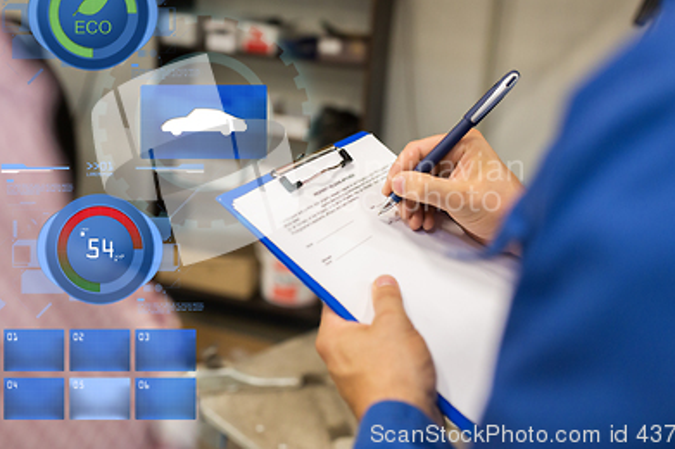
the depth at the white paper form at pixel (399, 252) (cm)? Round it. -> 61 cm or so.
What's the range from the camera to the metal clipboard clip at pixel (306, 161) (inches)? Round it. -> Roughly 26 in.
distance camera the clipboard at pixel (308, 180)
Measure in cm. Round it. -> Close to 64 cm.
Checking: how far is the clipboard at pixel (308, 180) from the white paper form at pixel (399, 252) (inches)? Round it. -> That's roughly 4 in.
